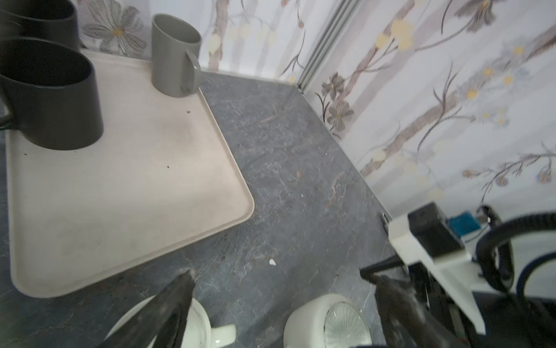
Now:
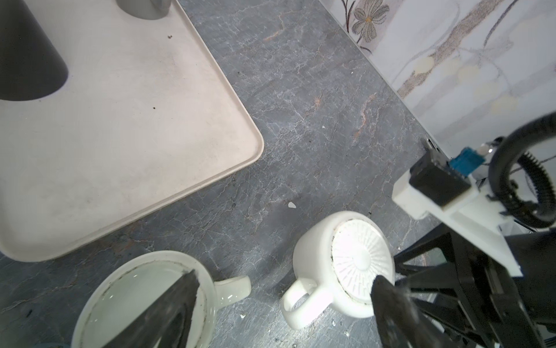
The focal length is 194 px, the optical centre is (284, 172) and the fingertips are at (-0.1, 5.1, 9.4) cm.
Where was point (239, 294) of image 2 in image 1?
[224, 340]
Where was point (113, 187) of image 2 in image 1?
[122, 232]
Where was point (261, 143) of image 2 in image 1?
[251, 204]
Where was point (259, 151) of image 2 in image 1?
[250, 212]
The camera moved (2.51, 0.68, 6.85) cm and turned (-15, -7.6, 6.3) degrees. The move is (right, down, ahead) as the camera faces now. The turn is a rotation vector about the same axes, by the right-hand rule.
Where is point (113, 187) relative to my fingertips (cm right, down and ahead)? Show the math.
Match in image 1: (122, 232)
Lens distortion: small
Without the rotation = (122, 232) rotated by (15, 7.6, -6.3) degrees = (172, 190)
Disparity in x = 172 - 113 = 59 px
Pixels from centre = 172 - 284 = -112 px
Depth = (focal length * move right - pixels from centre * move ahead) / disparity = (194 * 2.51 - (-112) * 6.85) / 59 = (486.94 - (-767.2)) / 59 = 1254.14 / 59 = 21.3 cm
Right of the camera = (x - centre x) * depth / focal length = (113 - 284) * 21.3 / 194 = -18.8 cm
Down from the camera = (y - centre y) * depth / focal length = (187 - 172) * 21.3 / 194 = 1.6 cm
Offset = (right, down, depth) - fingertips = (-18.8, 1.6, 21.3) - (-0.1, 5.1, 9.4) = (-18.7, -3.5, 11.9) cm
If I closed now, would that point be between the fingertips? no
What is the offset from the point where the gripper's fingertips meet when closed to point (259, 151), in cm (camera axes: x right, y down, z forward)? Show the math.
Match in image 1: (250, 212)
Lens distortion: small
Without the rotation = (250, 212) rotated by (15, 7.6, -6.3) degrees = (278, 162)
Disparity in x = 278 - 259 = 19 px
Pixels from centre = 278 - 284 = -6 px
Depth = (focal length * move right - pixels from centre * move ahead) / disparity = (194 * 2.51 - (-6) * 6.85) / 19 = (486.94 - (-41.1)) / 19 = 528.04 / 19 = 27.8 cm
Right of the camera: about -3.5 cm
Down from the camera: about -2.7 cm
Offset = (right, down, depth) - fingertips = (-3.5, -2.7, 27.8) - (-0.1, 5.1, 9.4) = (-3.4, -7.8, 18.4) cm
If I closed now, would that point be between the fingertips? no
